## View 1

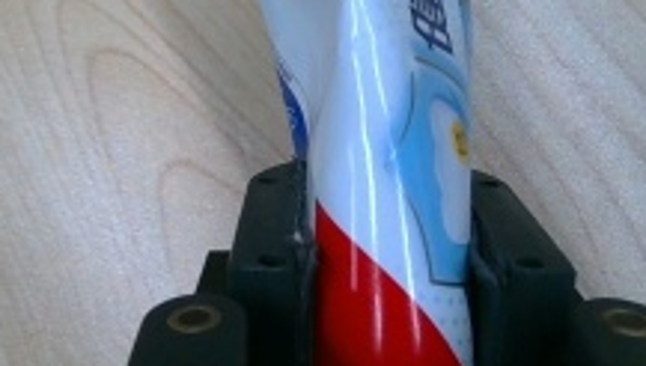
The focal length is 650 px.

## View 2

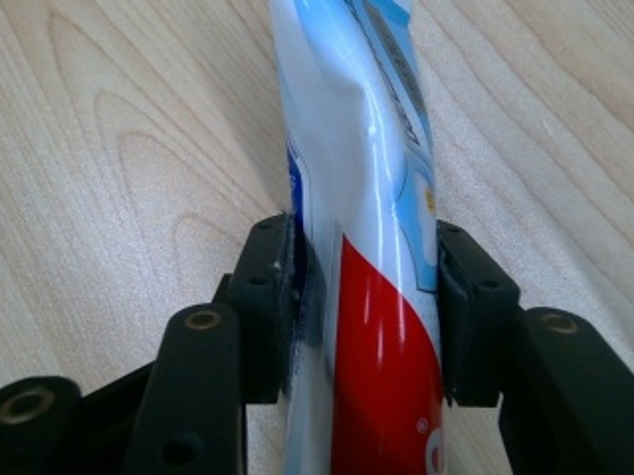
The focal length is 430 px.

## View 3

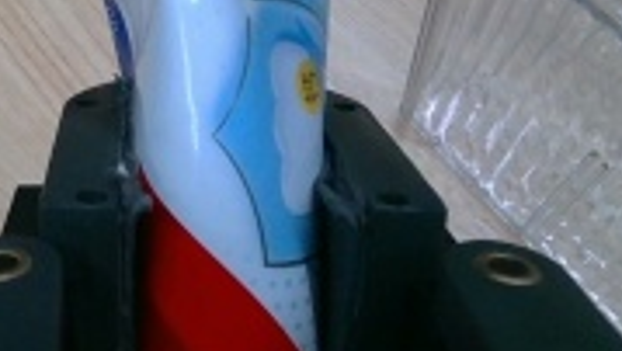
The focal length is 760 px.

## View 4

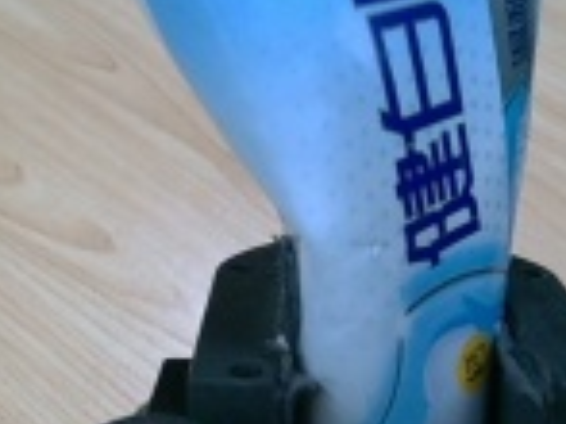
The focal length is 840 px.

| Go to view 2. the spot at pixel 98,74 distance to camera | 4.9 inches |
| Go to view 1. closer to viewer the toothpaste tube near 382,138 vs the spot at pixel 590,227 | the toothpaste tube near 382,138 |
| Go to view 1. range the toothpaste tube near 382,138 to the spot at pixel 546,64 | 2.2 inches |
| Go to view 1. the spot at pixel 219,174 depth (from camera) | 4.9 inches |
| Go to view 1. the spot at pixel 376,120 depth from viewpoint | 3.1 inches |
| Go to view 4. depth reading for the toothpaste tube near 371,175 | 3.2 inches |
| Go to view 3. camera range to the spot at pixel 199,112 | 3.2 inches |
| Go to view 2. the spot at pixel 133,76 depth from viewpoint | 4.8 inches |
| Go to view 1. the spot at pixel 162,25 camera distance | 5.2 inches |
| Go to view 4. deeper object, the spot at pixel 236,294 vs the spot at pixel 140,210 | the spot at pixel 140,210 |
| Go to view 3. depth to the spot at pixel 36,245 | 2.9 inches |
